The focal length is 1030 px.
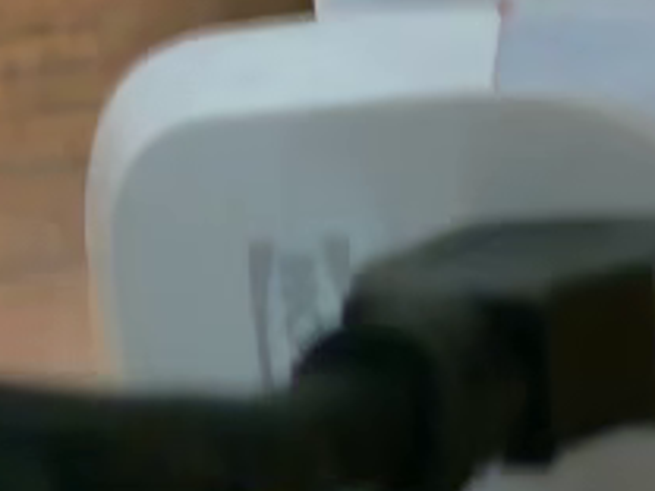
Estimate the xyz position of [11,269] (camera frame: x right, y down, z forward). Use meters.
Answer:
(-0.050, 0.003, 0.160)

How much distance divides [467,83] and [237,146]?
1.9cm

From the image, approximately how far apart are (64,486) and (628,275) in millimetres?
30

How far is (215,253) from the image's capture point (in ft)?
0.27

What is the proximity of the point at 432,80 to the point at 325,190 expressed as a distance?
1.1cm

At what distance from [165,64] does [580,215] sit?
0.04 metres

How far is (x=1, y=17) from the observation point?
15.3cm

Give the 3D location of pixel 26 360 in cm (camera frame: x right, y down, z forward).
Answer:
(-4.7, 1.8, 16.2)

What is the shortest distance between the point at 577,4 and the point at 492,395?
0.07 metres

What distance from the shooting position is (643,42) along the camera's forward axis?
0.07 meters

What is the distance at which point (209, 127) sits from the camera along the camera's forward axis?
0.08 m

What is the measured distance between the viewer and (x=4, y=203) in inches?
6.22

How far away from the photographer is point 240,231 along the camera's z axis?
0.08 metres

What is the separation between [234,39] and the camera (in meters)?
0.09

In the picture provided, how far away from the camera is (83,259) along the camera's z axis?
0.15 m

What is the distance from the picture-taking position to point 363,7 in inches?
4.22

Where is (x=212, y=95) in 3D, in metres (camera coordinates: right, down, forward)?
(-0.009, -0.012, 0.082)
